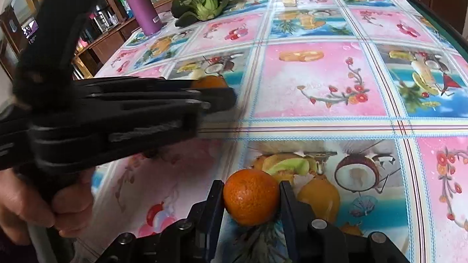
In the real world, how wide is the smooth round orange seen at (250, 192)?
Approx. 3.0 cm
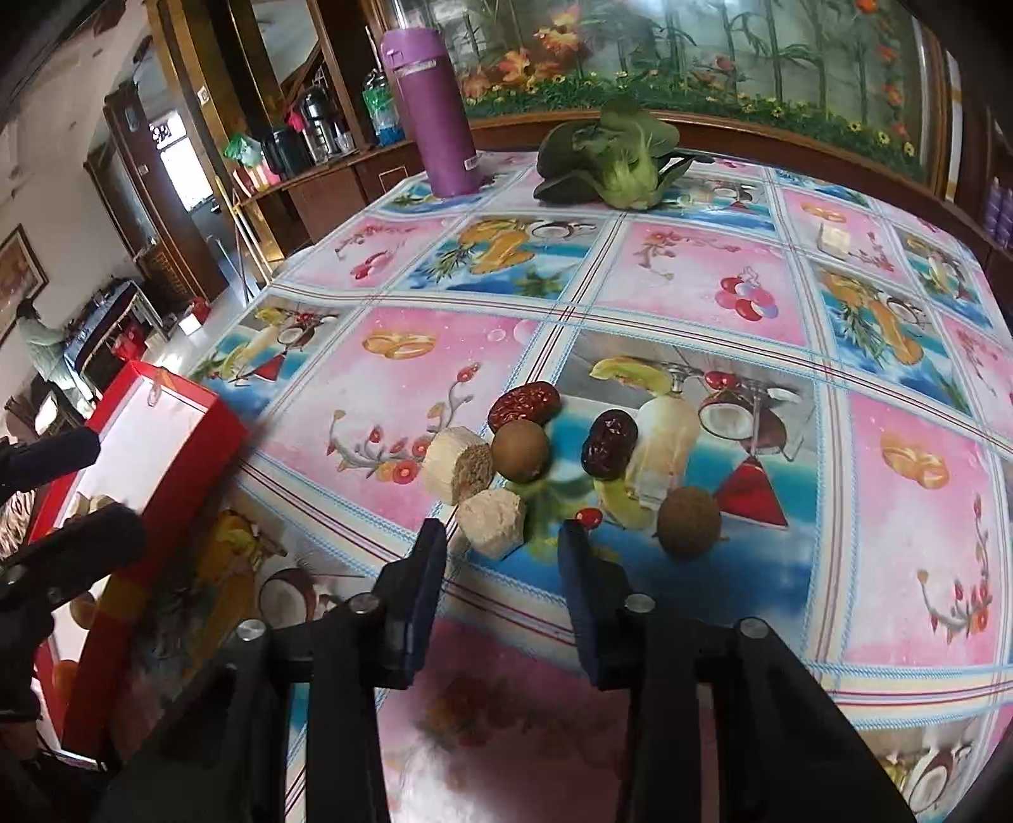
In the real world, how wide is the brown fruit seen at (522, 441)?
Approx. 2.0 cm
